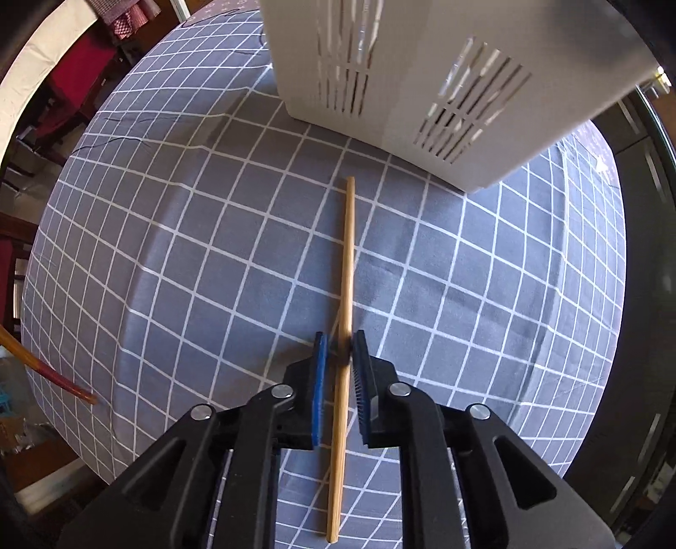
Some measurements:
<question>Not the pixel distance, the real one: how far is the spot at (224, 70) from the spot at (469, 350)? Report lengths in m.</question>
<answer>My estimate is 0.267 meters.</answer>
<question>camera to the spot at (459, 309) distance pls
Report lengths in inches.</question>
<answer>It's roughly 5.3 inches from the lens.</answer>
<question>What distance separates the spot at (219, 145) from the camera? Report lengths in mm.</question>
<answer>Roughly 137 millimeters from the viewpoint.</answer>
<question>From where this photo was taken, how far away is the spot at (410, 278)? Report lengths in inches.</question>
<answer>Around 5.3 inches.</answer>
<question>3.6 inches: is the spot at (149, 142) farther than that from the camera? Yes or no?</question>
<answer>Yes.</answer>
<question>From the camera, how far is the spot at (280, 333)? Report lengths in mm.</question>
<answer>Roughly 129 millimeters from the viewpoint.</answer>
